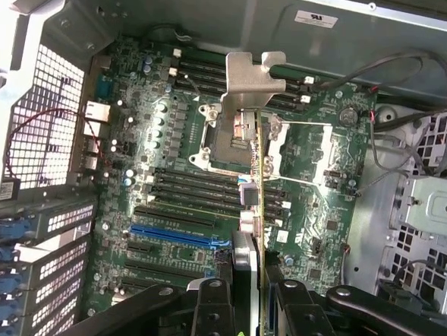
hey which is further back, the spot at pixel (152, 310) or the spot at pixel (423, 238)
Between the spot at pixel (152, 310) and the spot at pixel (423, 238), the more distant from the lens is the spot at pixel (423, 238).
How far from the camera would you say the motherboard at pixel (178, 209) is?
By my estimate, the motherboard at pixel (178, 209) is 332 millimeters from the camera.
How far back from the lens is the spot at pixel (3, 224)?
In this image, the depth of the spot at pixel (3, 224) is roughly 211 millimeters.
